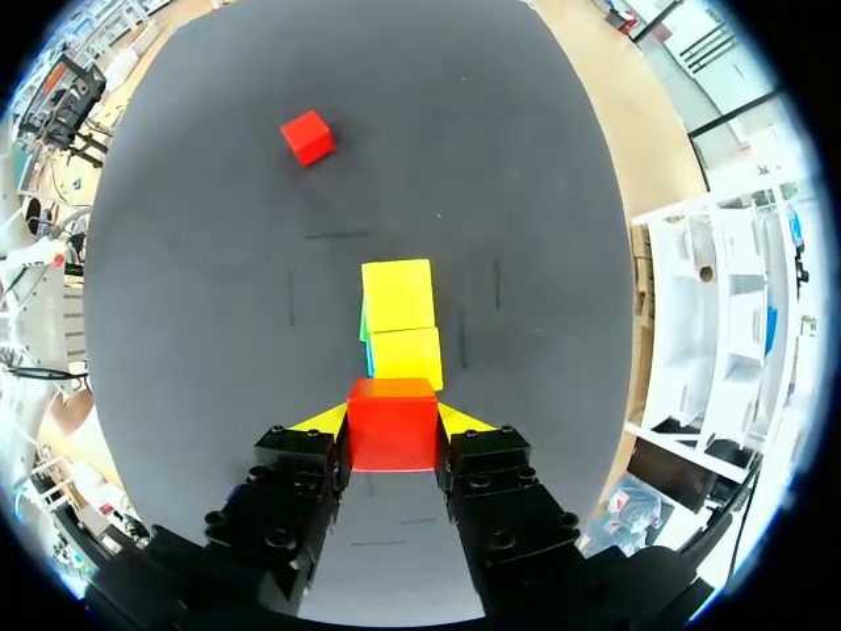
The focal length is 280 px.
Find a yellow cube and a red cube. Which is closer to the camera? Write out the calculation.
Yellow cube: at (396, 285), depth ~ 12.1 cm
Red cube: at (308, 134), depth ~ 17.4 cm
Comparison: 12.1 < 17.4
Closer to the camera: yellow cube
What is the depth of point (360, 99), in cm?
20.6
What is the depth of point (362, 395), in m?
0.09
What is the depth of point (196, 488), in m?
0.19
